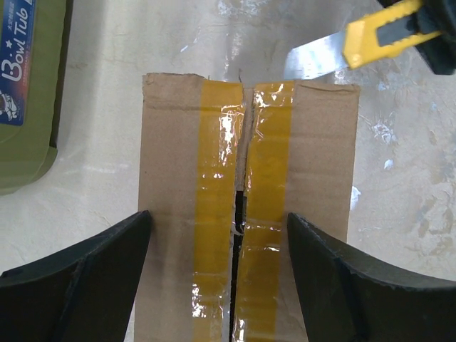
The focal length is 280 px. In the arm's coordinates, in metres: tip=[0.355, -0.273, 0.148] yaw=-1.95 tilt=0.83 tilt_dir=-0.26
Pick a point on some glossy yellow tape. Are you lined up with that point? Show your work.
Glossy yellow tape: pixel (262, 207)
Where the gripper would land if lowered straight down: (217, 219)
Gap right in the picture: about 0.024 m
Gap up in the picture: about 0.007 m
Picture right, in the arm's axes = (cos(yaw), sin(yaw)) = (cos(-1.95), sin(-1.95)) = (-0.370, -0.929)
Picture up, in the arm's axes = (-sin(yaw), cos(yaw)) = (0.929, -0.370)
Move = gap right * picture right + gap up * picture up = 0.024 * (-0.370, -0.929) + 0.007 * (0.929, -0.370) = (-0.002, -0.025) m
New position = tip + move = (0.355, -0.273) + (-0.002, -0.025) = (0.353, -0.298) m
Distance to move = sqrt((-0.002)^2 + (-0.025)^2) = 0.025 m
Lined up (within 0.02 m)? 0.025 >= 0.02, so no
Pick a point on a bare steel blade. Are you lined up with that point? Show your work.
Bare steel blade: pixel (316, 58)
Where the gripper would land if lowered straight down: (217, 219)
Gap right in the picture: about 0.052 m
Gap up in the picture: about 0.085 m
Picture right, in the arm's axes = (cos(yaw), sin(yaw)) = (cos(-1.95), sin(-1.95)) = (-0.370, -0.929)
Picture up, in the arm's axes = (-sin(yaw), cos(yaw)) = (0.929, -0.370)
Move = gap right * picture right + gap up * picture up = 0.052 * (-0.370, -0.929) + 0.085 * (0.929, -0.370) = (0.060, -0.080) m
New position = tip + move = (0.355, -0.273) + (0.060, -0.080) = (0.415, -0.353) m
Distance to move = sqrt(0.060^2 + (-0.080)^2) = 0.100 m
Lined up (within 0.02 m)? 0.100 >= 0.02, so no
